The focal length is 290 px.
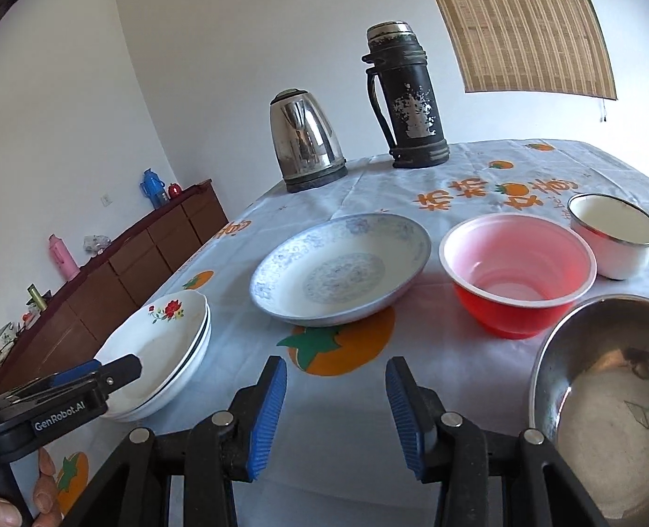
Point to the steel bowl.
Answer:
(620,411)

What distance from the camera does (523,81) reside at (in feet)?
3.960

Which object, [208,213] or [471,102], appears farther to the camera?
[208,213]

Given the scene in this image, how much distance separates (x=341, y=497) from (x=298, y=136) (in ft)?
2.166

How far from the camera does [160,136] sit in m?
2.295

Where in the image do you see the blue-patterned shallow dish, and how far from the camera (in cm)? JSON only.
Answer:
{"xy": [341, 272], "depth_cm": 29.9}

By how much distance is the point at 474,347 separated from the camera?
6.74 inches

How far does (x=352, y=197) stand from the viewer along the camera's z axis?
51.1cm

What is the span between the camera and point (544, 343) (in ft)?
0.298

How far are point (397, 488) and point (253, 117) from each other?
230.2cm

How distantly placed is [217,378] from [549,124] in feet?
6.912

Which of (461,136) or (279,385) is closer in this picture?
(279,385)

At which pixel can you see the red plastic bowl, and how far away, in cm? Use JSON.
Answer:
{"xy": [518, 275], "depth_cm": 20.6}

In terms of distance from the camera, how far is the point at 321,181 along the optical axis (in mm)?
650

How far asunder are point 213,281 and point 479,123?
5.961 feet

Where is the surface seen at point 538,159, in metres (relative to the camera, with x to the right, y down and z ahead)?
(0.445, -0.233, 0.454)

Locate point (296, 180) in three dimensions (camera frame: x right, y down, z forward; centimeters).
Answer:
(-6.7, -20.0, 66.9)

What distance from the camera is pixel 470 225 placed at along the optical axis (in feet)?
0.685

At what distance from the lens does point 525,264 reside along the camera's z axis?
0.198 meters
